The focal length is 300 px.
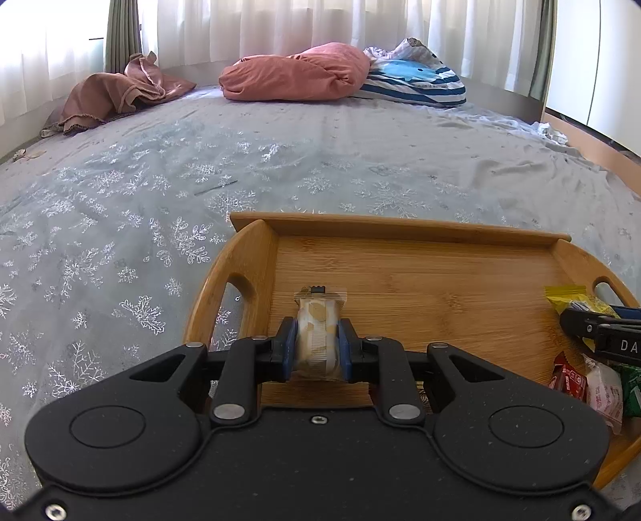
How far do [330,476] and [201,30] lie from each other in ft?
5.59

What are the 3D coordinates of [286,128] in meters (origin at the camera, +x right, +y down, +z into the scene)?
(-0.067, -0.254, 0.574)

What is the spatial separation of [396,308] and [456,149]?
0.50 meters

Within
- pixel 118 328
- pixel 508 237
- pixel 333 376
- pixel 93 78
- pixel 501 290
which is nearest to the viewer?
pixel 333 376

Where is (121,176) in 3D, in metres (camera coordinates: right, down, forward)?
(-0.283, -0.110, 0.353)

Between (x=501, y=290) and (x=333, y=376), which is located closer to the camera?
(x=333, y=376)

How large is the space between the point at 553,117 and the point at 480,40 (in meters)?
0.55

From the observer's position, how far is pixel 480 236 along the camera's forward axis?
0.26 m

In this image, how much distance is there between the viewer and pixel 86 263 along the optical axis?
0.20 meters

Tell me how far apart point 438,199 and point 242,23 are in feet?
4.65

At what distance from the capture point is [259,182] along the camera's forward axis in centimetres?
34.3

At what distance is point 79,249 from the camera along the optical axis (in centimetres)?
22.1

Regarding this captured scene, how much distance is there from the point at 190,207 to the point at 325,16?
139.9 centimetres

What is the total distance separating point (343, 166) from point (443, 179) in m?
0.14

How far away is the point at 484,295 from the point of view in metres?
0.21

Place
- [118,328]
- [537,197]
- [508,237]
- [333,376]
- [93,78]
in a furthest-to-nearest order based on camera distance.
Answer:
[93,78]
[537,197]
[508,237]
[118,328]
[333,376]

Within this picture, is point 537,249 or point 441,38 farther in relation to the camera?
point 441,38

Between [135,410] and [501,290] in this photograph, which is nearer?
[135,410]

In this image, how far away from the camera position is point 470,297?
0.669ft

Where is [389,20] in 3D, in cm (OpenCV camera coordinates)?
(34.6, -114.9, 111.9)

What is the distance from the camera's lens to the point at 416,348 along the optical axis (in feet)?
0.55

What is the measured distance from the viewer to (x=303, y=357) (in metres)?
0.13

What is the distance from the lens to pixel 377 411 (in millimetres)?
61
